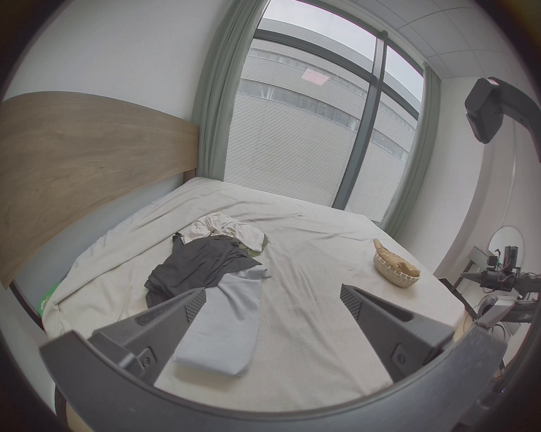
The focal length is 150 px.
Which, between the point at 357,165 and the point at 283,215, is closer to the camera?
the point at 283,215

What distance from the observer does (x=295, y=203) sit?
4.291ft

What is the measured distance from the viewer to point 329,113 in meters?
1.277

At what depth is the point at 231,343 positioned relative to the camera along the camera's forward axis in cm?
22.6

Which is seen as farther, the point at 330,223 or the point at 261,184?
the point at 261,184

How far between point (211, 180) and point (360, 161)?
1544 millimetres

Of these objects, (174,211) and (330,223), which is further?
(330,223)

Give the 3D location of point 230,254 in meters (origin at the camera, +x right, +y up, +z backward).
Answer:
(-0.127, -0.126, -0.458)

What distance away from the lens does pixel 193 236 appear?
0.464 m

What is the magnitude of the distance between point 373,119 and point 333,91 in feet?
1.694

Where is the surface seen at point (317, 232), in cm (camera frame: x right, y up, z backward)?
(28.8, -9.8, -84.5)

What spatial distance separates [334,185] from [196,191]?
1450 mm

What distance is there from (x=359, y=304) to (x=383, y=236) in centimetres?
144.8

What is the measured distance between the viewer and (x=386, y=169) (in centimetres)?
143.9

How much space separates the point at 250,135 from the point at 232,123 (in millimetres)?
216

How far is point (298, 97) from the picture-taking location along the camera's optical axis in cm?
119.9

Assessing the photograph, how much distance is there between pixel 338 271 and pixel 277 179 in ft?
3.808

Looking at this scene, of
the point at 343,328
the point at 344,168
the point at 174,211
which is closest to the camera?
the point at 343,328

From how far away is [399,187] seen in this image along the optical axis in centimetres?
143.8

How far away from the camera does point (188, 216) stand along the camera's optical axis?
0.643 meters

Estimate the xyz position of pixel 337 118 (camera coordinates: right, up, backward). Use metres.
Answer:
(0.734, 1.054, -1.300)

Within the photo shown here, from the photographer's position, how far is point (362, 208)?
162.3cm

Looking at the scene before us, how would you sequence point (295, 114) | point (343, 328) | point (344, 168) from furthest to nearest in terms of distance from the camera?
point (344, 168), point (295, 114), point (343, 328)
